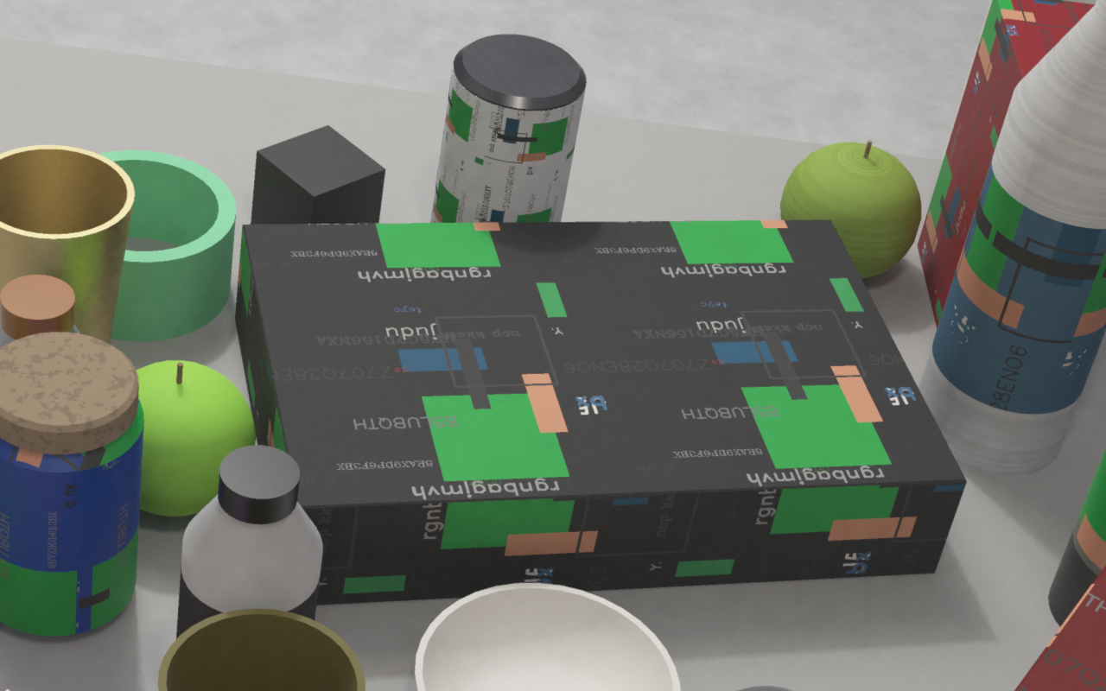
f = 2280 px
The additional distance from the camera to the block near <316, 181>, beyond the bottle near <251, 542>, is 289 millimetres.
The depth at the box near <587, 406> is 1017 millimetres.
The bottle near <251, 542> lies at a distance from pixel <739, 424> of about 262 millimetres.
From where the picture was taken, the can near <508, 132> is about 1099 millimetres away.
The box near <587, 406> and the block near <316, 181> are 214 millimetres apart.
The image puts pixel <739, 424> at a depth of 1023 millimetres.
